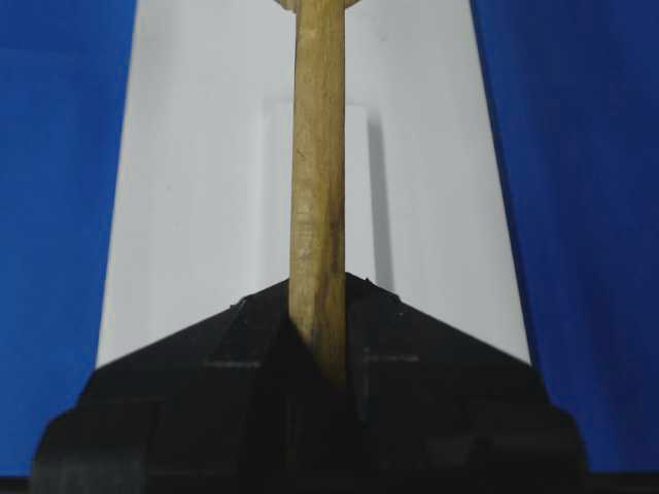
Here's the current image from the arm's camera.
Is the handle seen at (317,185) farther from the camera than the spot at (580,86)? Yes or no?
No.
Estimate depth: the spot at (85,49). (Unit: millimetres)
432 millimetres.
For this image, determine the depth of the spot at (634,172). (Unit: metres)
0.426 metres.
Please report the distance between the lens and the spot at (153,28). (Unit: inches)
17.6 inches.
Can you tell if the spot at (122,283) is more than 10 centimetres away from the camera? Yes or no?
Yes.
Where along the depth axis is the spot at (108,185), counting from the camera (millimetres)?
390 millimetres.
